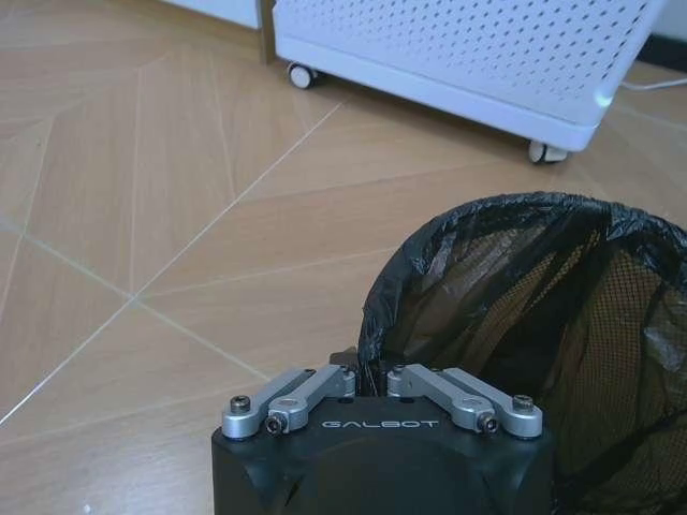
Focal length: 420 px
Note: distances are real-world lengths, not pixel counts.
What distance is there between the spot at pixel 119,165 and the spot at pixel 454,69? 54.5 cm.
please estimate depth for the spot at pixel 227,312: 51.8 cm.
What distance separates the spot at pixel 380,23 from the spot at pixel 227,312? 49.3 cm.
